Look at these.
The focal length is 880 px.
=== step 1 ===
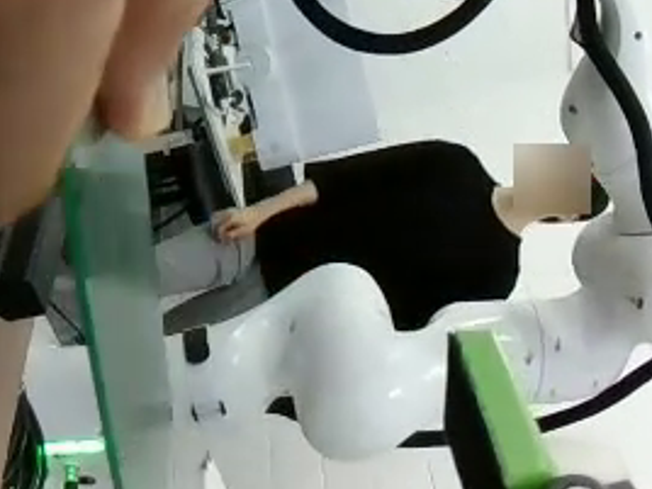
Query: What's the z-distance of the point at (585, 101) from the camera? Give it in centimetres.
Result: Approximately 83.1 cm.
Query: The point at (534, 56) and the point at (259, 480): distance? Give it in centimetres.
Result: Looks like 281.2 cm.
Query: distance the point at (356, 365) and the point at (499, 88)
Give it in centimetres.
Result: Close to 413.5 cm.
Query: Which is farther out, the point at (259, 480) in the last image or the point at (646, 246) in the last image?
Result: The point at (259, 480) in the last image is further.
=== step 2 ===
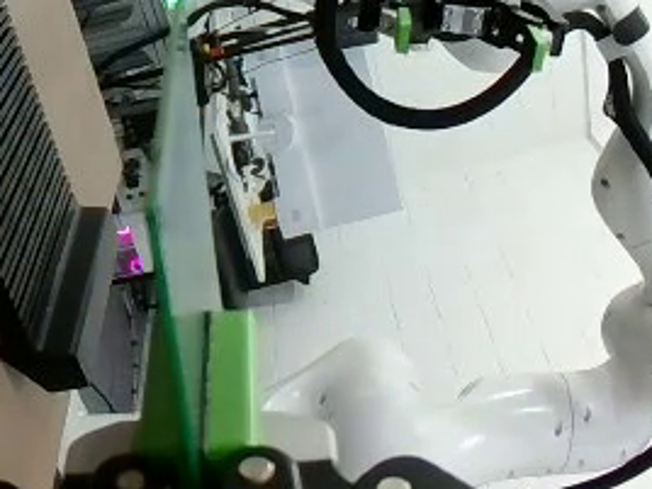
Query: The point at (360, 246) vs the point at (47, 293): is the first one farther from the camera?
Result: yes
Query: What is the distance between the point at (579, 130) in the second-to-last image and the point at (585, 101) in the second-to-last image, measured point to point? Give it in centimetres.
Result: About 2.9 cm apart.
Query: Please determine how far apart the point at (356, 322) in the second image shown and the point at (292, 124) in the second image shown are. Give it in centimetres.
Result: 162.4 cm
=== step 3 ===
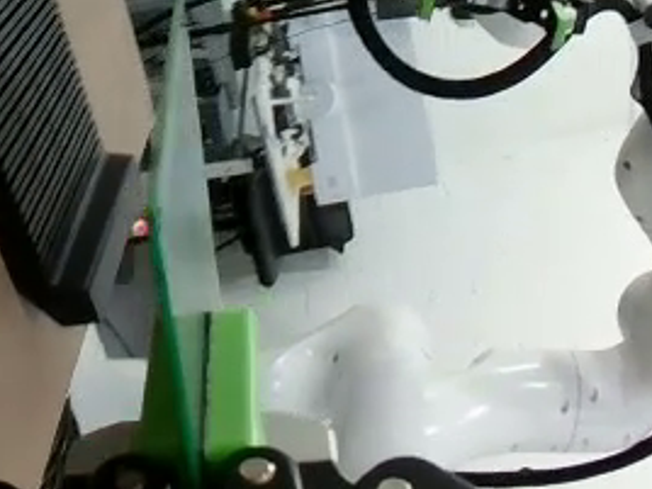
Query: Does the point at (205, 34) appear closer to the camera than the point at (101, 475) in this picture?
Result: no
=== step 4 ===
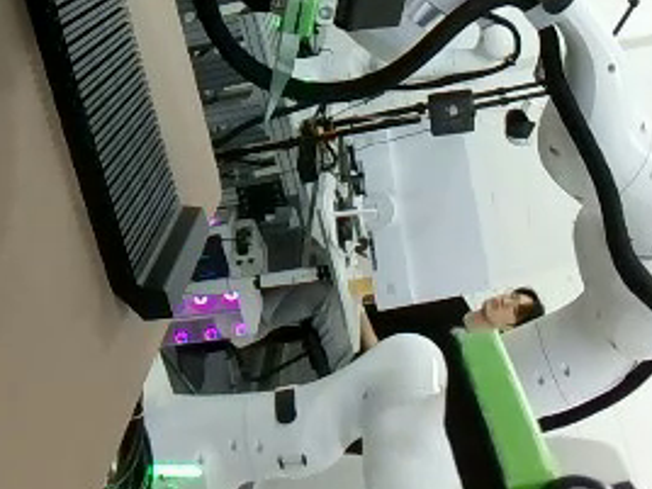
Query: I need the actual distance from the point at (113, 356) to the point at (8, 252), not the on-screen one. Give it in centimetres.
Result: They're about 19.2 cm apart.
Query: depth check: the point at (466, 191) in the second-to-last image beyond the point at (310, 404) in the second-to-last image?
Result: yes
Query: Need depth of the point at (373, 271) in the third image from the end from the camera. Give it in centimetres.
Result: I'd say 423.6 cm.
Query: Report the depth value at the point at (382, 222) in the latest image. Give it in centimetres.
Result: Approximately 282.7 cm.
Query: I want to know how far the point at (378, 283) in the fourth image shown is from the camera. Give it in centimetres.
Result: About 286.9 cm.
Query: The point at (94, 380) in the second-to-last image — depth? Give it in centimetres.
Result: 89.8 cm or so.
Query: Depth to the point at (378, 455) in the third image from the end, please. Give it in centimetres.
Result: Roughly 83.5 cm from the viewpoint.
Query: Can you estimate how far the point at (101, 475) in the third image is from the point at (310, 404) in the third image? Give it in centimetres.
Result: I'd say 78.2 cm.
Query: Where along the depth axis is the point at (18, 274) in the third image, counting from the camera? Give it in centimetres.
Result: About 53.1 cm.
